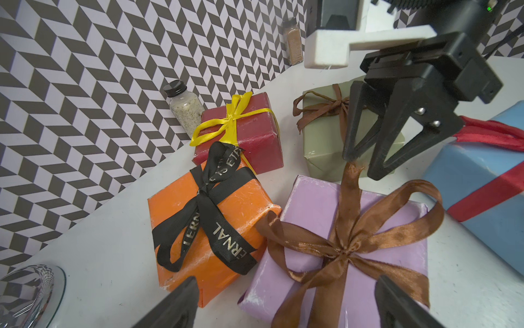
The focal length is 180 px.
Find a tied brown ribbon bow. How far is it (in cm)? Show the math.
Pixel: (347, 249)
Edge pixels: (269, 253), (428, 236)
Size in the image = √((428 − 269)² + (253 − 236)²) = 160 px
Actual size ≈ 13.6 cm
Distance = focal length × actual size / size in the image = 180 × 13.6 / 160 = 15.3 cm
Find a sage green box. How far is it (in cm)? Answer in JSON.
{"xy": [320, 148], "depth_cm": 25.4}
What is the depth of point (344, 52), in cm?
14.2
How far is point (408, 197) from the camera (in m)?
0.17
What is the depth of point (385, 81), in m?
0.16
